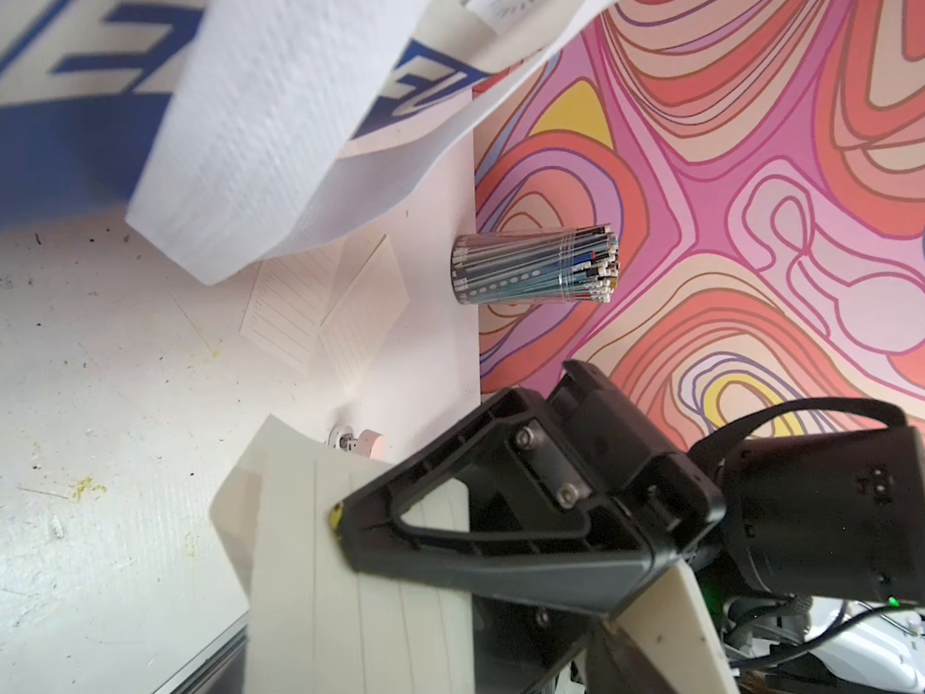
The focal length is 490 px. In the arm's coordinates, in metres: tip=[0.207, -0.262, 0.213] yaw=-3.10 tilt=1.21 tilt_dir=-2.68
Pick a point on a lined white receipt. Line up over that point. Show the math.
Lined white receipt: at (357, 663)
Spot straight below the gripper: (364, 624)
Offset right in the image ≈ -0.005 m
Offset up in the image ≈ -0.004 m
Image right, in the arm's axes = (cos(yaw), sin(yaw)) = (cos(-3.10), sin(-3.10)) = (-0.999, -0.042)
Image up, in the arm's axes = (-sin(yaw), cos(yaw)) = (0.042, -0.999)
Move = offset right * image right + offset up * image up = -0.005 * (-0.999, -0.042) + (-0.004) * (0.042, -0.999) = (0.005, 0.004) m
Goal = tip + move = (0.207, -0.262) + (0.005, 0.004) = (0.212, -0.258) m
Distance to move = sqrt(0.005^2 + 0.004^2) = 0.006 m
Already lined up (within 0.02 m)? 0.006 < 0.02, so yes
